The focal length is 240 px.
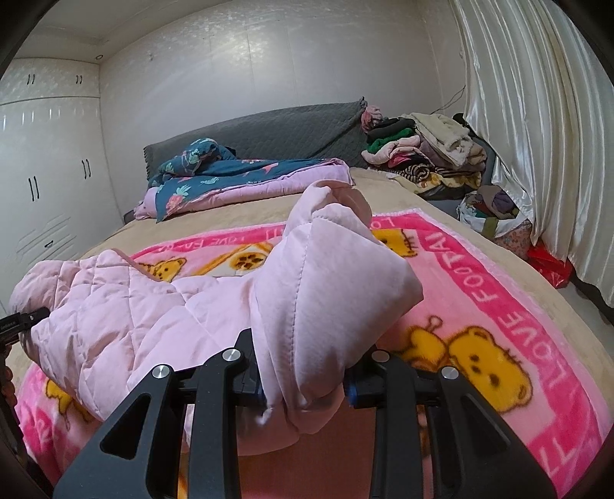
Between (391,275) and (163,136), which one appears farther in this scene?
(163,136)

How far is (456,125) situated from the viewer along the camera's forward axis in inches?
52.95

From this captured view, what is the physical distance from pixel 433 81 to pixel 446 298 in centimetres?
262.2

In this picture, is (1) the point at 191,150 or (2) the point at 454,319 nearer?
(2) the point at 454,319

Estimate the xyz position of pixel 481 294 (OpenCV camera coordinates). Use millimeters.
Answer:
(304, 74, 320)

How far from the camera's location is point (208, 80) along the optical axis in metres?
1.732

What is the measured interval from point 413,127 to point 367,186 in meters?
0.806

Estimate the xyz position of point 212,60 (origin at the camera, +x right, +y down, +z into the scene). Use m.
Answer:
(-0.938, -1.931, 1.633)

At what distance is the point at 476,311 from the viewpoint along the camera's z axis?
0.289 metres

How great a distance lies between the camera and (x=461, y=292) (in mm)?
338

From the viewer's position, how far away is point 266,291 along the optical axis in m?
0.093

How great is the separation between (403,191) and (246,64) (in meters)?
1.986

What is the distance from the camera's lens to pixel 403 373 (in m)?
0.068

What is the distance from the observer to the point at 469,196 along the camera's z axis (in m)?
1.311

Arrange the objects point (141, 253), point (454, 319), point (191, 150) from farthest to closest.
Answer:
point (191, 150) > point (141, 253) > point (454, 319)

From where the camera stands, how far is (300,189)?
1.239 m

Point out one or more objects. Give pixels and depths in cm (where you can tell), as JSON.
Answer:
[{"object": "blanket", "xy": [499, 307], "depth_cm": 27.8}, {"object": "white curtain", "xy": [537, 134]}]

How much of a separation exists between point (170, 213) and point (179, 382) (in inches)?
57.21
